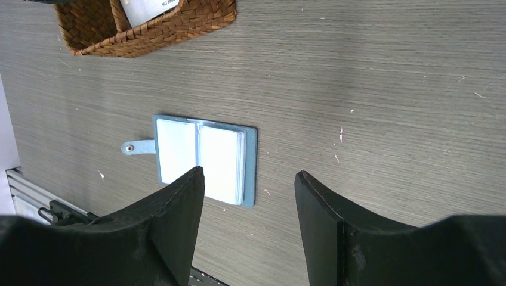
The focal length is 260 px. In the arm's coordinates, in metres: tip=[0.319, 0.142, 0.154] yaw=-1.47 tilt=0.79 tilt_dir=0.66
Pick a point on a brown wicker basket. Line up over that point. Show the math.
Brown wicker basket: pixel (99, 34)
Spot straight below the gripper: (315, 132)
Error right in the picture ≈ -0.269 m
Error up in the picture ≈ 0.110 m
Picture right, in the arm's axes = (cos(yaw), sin(yaw)) = (cos(-1.47), sin(-1.47)) = (0.101, -0.995)
Picture up, in the arm's axes = (-sin(yaw), cos(yaw)) = (0.995, 0.101)
Move = error right × picture right + error up × picture up = -0.269 × (0.101, -0.995) + 0.110 × (0.995, 0.101) = (0.082, 0.279) m
Goal = tip + move = (0.319, 0.142) + (0.082, 0.279) = (0.401, 0.421) m
Length of the move = √(0.082² + 0.279²) = 0.291 m
Lined up already (within 0.02 m)? 0.291 ≥ 0.02, so no
